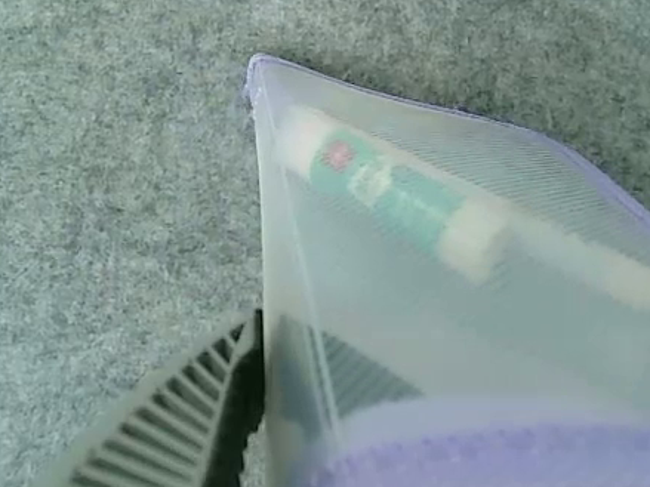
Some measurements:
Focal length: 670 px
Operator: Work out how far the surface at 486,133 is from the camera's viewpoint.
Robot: Around 26.7 cm.
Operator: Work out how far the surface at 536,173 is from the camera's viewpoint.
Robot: Around 25.4 cm.
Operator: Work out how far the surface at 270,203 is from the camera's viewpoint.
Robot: Around 22.8 cm.
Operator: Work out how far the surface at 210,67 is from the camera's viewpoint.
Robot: Around 26.1 cm.
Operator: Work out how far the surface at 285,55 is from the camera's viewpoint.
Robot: Around 26.5 cm.
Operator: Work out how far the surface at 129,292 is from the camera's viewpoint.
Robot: Around 26.1 cm.
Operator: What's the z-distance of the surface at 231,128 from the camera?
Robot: Around 26.3 cm.
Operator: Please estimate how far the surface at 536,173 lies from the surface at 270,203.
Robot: Around 10.3 cm.
